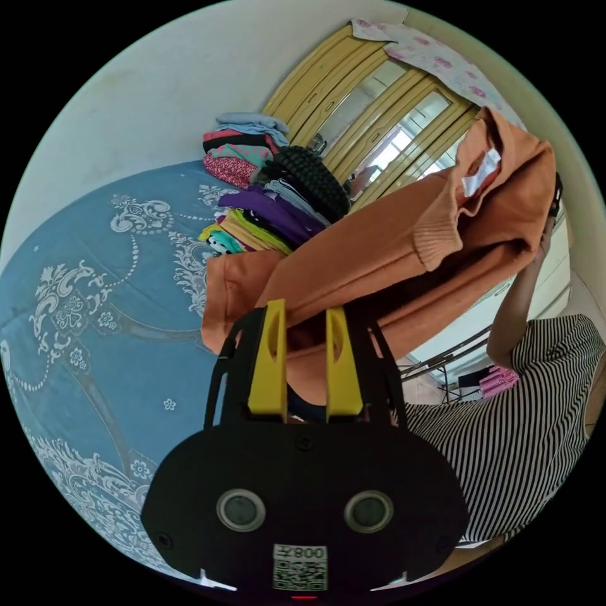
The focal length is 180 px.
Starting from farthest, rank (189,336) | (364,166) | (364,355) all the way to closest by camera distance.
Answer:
(364,166), (189,336), (364,355)

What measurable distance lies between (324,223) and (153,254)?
0.635 metres

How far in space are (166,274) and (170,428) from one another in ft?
1.181

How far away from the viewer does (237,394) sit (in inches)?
2.60

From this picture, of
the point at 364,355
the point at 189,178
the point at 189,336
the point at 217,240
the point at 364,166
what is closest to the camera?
the point at 364,355

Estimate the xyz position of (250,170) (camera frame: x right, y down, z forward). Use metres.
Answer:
(-0.311, -0.772, 0.780)

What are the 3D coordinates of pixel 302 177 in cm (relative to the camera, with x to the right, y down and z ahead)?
(-1.4, -54.5, 61.2)

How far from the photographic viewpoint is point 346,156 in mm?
1079

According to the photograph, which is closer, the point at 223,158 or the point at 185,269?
the point at 185,269

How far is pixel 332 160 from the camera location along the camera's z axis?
1100 millimetres

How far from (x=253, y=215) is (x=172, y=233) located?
278 millimetres

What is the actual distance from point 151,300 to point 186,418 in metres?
0.270

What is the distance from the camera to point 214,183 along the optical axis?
2.434 feet

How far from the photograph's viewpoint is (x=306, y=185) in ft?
2.051

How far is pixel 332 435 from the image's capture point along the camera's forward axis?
0.160 ft

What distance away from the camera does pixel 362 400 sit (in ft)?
0.212

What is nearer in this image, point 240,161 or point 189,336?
point 189,336

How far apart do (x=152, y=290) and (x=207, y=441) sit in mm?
444

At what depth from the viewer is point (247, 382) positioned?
2.78 inches

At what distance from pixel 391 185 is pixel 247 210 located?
4.247 ft

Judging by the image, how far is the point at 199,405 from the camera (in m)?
0.278

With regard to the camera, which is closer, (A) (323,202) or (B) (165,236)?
(B) (165,236)

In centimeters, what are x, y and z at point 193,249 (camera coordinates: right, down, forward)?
(-34.2, -18.2, 45.6)
